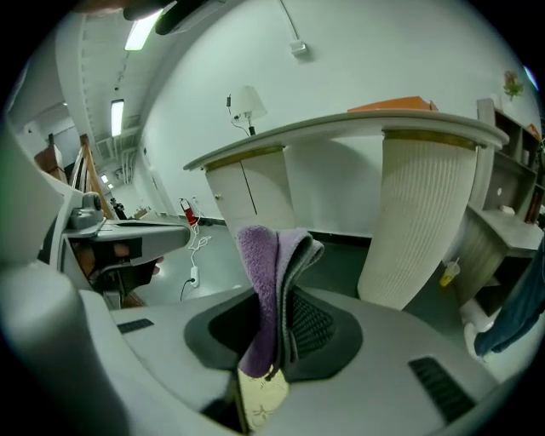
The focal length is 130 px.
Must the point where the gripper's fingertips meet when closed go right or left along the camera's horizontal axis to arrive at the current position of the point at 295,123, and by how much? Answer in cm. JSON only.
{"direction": "right", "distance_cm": 5.7}

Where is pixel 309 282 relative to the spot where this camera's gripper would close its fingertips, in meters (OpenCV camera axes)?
(0.234, 0.318, 0.619)

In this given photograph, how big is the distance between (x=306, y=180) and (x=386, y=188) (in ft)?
1.852

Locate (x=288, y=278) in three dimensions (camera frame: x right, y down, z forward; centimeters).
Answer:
(1.2, 4.4, 9.4)

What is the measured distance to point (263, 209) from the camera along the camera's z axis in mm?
537

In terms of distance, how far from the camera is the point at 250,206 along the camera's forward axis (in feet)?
1.703

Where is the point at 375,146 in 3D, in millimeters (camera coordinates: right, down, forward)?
(540, -393, 512)

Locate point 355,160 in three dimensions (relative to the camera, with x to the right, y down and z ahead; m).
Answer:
(0.464, -0.341, 0.605)

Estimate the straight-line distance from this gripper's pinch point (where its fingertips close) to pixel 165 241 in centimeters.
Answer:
12.8

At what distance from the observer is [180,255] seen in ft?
4.197

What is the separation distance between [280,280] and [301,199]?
876 mm

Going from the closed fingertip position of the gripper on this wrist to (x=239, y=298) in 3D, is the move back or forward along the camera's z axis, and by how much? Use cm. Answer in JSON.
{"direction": "back", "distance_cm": 3.0}

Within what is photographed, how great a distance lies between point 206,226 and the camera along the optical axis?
5.902 ft

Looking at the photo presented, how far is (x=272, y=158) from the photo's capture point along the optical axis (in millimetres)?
480

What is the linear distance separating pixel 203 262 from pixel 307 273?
3.102 feet

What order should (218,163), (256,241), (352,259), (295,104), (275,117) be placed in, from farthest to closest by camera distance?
(352,259), (275,117), (295,104), (218,163), (256,241)

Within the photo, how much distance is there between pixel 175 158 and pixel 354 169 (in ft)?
7.218

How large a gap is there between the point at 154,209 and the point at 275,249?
224.46 inches

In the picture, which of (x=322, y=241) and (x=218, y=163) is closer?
(x=218, y=163)

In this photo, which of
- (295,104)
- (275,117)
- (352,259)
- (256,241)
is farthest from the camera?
(352,259)

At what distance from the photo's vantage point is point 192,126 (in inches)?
42.11

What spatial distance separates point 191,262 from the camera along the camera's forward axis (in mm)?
1143

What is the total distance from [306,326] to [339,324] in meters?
0.033

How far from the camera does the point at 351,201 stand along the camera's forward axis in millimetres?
736

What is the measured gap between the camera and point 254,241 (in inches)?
3.82

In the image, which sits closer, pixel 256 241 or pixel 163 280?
pixel 256 241
